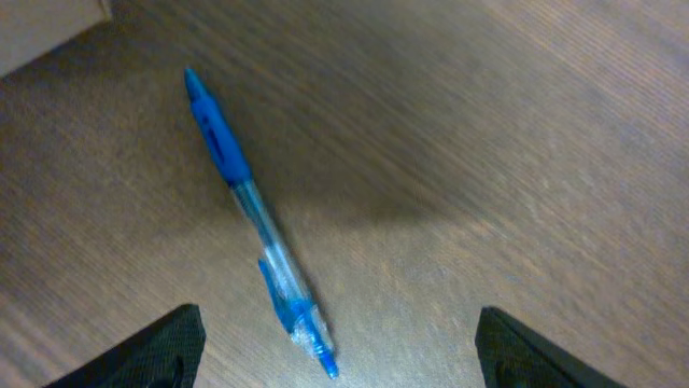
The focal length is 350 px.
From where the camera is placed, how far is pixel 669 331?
0.156 metres

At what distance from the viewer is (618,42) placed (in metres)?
0.174

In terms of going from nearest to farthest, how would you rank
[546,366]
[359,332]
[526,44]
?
[546,366], [359,332], [526,44]

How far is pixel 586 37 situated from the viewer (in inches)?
6.82

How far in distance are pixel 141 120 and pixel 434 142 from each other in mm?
135

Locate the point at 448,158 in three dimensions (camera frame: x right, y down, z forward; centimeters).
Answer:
(5.0, -1.6, 16.2)

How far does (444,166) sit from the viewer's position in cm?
16.2

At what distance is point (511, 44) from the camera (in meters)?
0.171

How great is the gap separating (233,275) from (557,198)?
152 millimetres

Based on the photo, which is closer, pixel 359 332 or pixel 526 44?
pixel 359 332

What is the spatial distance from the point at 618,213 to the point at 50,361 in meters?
0.259

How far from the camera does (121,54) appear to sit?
6.41 inches

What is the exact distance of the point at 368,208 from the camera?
0.158 m

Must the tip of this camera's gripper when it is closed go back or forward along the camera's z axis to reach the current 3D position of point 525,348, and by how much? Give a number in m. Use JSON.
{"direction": "back", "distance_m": 0.023}

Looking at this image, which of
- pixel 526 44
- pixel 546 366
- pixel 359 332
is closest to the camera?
pixel 546 366

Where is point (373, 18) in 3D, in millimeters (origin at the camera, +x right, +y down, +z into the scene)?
(15, -85, 170)

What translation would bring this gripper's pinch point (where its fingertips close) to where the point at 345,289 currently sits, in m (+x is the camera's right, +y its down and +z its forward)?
(0.002, 0.007, 0.058)

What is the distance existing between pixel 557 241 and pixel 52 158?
0.232m

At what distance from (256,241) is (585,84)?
174mm

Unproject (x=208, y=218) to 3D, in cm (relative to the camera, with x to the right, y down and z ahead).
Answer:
(-5.9, 1.1, 15.4)

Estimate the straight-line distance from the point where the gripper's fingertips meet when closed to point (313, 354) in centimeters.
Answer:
6.2

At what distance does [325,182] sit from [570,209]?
0.114m

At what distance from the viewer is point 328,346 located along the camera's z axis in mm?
148

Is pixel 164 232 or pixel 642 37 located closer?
pixel 164 232

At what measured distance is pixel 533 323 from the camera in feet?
0.504

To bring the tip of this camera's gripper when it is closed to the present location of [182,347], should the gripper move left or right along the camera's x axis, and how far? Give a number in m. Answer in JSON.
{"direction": "left", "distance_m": 0.037}

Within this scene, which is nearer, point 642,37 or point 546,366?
point 546,366
